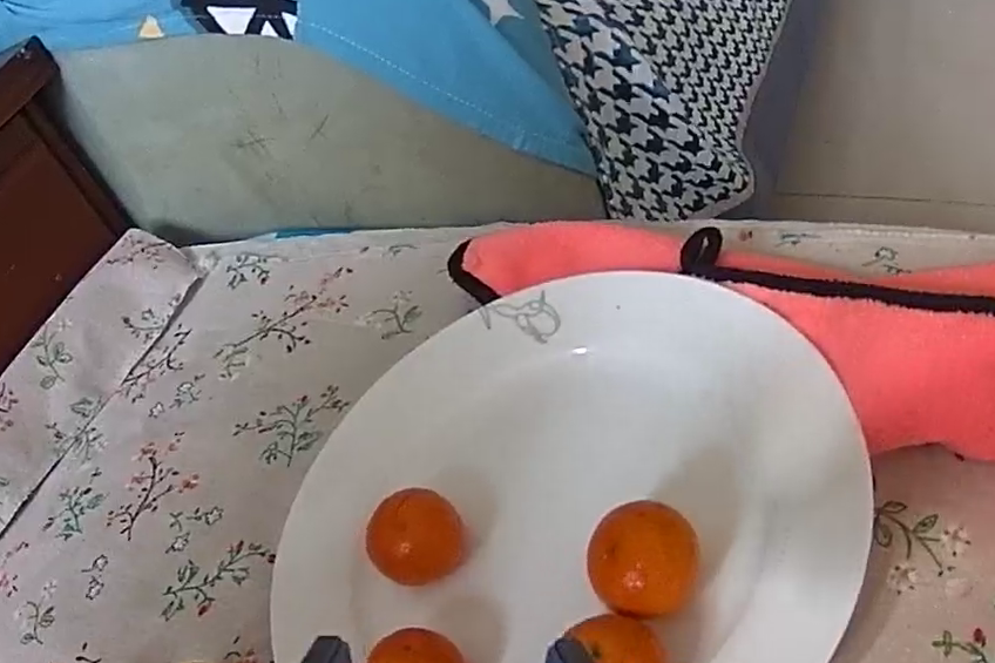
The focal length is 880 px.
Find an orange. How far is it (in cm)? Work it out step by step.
Pixel: (643, 552)
Edge pixels: (642, 501), (642, 617)
Size in the image = 617 - 501 = 116 px
Actual size ≈ 3.2 cm
Distance from the camera = focal length · actual size / size in the image = 880 · 3.2 / 116 = 24.3 cm
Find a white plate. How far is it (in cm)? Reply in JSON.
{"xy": [598, 392], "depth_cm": 30.8}
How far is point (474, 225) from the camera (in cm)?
44.9
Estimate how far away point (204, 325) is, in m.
0.490
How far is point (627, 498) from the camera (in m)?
0.280
